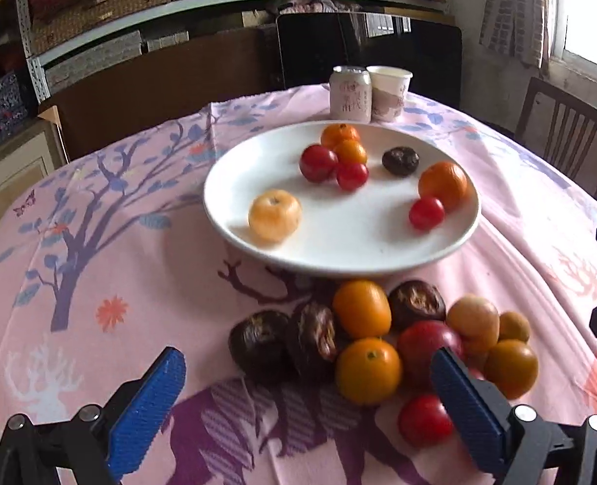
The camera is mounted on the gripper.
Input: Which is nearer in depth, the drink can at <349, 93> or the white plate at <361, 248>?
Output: the white plate
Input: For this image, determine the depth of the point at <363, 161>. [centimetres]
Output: 29.9 cm
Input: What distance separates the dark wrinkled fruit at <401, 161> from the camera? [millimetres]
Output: 300 mm
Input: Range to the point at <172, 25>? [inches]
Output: 35.0 in
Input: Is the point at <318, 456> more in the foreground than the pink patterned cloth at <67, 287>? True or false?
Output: true
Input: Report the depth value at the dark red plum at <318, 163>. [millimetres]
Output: 286 mm
